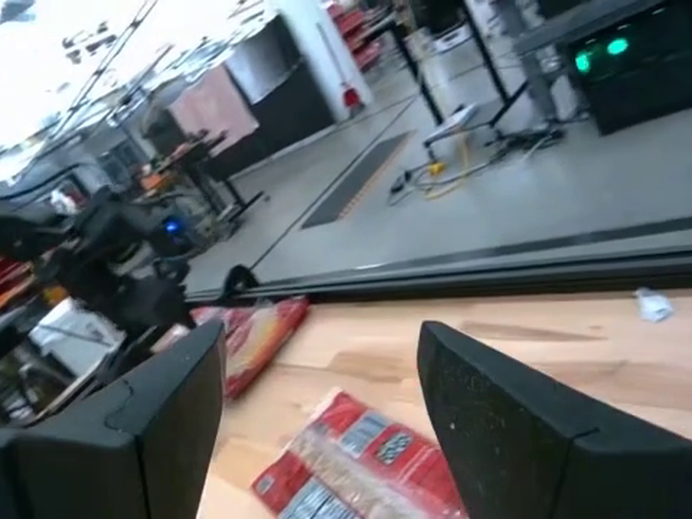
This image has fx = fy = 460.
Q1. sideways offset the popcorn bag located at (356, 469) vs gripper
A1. 4.1 centimeters right.

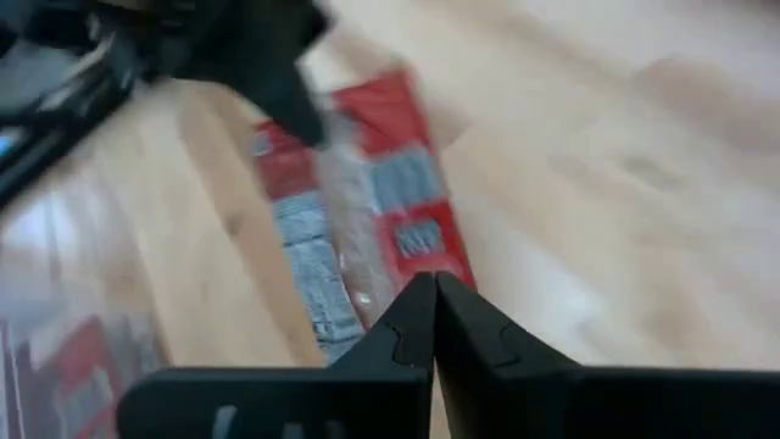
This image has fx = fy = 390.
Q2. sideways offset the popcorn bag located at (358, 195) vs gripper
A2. 2.9 centimeters left.

